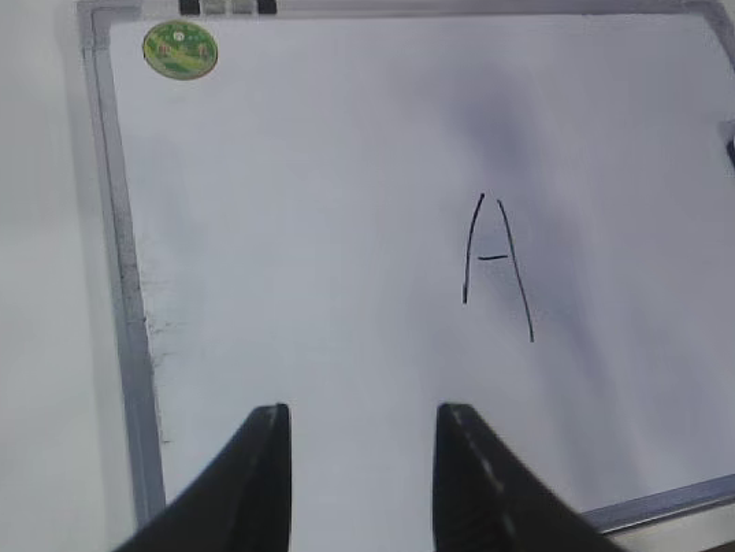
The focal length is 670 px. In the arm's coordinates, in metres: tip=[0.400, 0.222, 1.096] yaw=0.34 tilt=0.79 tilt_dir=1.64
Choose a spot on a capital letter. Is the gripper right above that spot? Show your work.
Capital letter: at (496, 263)
Spot straight below the gripper: (218, 527)
Offset right in the image: about 0.191 m
Offset up in the image: about 0.190 m
Image right, in the arm's axes = (cos(yaw), sin(yaw)) = (cos(0.34), sin(0.34)) = (0.943, 0.333)
Image up, in the arm's axes = (-sin(yaw), cos(yaw)) = (-0.333, 0.943)
Move = offset right * image right + offset up * image up = 0.191 * (0.943, 0.333) + 0.190 * (-0.333, 0.943) = (0.117, 0.243) m
New position = tip + move = (0.400, 0.222) + (0.117, 0.243) = (0.517, 0.465) m
Distance to move = sqrt(0.117^2 + 0.243^2) = 0.270 m
Lined up (within 0.02 m)? 0.270 >= 0.02, so no
